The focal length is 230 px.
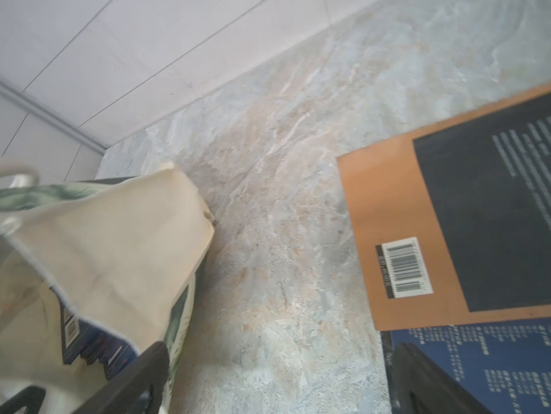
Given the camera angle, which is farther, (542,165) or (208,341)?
(208,341)

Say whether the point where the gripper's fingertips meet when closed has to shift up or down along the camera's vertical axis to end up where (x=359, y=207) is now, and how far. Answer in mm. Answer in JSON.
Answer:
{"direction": "up", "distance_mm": 54}

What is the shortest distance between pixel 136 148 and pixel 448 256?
0.687 metres

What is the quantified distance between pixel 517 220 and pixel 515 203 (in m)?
0.013

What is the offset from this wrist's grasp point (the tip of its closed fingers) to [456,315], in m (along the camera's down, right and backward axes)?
(0.019, 0.128, -0.068)

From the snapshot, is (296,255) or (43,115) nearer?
(296,255)

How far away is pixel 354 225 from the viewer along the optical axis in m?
0.211

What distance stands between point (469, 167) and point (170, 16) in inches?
20.65

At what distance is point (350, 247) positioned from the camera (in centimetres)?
24.6

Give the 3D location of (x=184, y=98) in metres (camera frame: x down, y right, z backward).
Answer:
(-0.244, -0.221, -0.579)

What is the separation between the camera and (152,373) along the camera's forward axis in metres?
0.081

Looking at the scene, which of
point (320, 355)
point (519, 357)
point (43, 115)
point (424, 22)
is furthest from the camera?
point (43, 115)

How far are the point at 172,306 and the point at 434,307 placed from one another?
22.3 cm

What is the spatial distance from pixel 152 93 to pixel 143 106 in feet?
0.179

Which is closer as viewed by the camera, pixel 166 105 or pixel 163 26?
pixel 163 26

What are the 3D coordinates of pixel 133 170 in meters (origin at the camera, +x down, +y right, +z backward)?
(-0.083, -0.348, -0.582)

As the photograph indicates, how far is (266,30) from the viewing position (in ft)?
1.451

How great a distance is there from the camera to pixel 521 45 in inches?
9.32

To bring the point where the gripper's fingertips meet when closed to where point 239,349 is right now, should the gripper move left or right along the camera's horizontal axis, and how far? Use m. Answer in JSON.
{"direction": "left", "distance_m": 0.045}

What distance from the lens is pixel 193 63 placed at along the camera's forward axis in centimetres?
50.8

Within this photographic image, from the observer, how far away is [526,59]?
0.230 metres

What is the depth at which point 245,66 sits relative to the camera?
1.637 feet

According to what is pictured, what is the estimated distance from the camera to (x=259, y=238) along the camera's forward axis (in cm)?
31.1

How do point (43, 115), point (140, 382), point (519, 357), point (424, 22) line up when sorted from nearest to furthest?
point (140, 382) < point (519, 357) < point (424, 22) < point (43, 115)

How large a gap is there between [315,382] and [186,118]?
0.538 meters

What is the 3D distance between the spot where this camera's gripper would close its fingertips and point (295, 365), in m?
0.166

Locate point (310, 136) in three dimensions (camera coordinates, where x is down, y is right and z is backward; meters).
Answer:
(-0.094, 0.051, -0.334)
